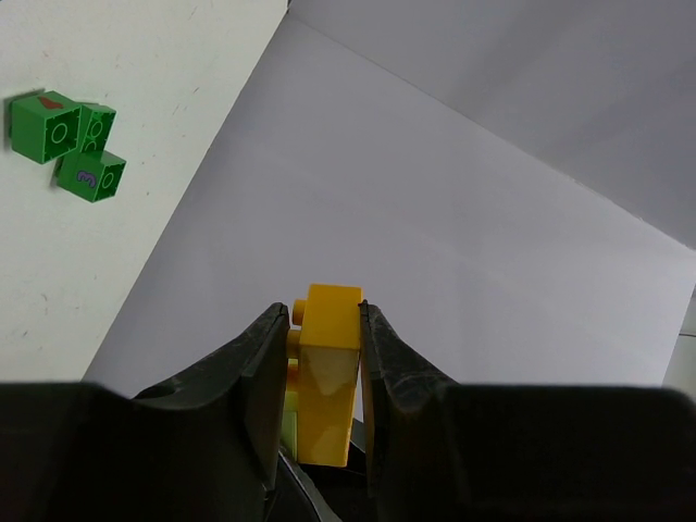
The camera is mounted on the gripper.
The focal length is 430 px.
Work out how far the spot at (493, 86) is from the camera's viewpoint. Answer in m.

Around 0.687 metres

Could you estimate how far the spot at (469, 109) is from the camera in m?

Around 0.770 metres

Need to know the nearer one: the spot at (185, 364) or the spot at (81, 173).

The spot at (81, 173)

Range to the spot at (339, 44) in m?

Around 0.760 metres

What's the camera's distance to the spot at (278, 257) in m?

Around 0.710 metres

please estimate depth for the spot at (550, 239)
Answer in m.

Around 0.811 metres

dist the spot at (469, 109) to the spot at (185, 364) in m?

Around 0.656 metres

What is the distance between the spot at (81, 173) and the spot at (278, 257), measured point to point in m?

Around 0.416 metres

